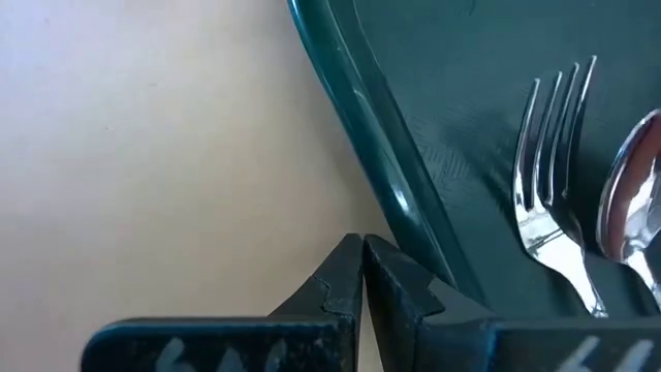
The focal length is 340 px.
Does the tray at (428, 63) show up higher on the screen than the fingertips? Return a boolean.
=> true
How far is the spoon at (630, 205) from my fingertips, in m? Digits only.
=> 0.109
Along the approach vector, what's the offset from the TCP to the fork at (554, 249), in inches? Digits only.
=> 0.9
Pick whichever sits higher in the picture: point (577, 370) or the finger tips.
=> the finger tips
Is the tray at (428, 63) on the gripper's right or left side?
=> right
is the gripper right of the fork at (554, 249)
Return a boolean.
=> false
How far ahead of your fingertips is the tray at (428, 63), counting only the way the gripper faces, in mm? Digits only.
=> 37
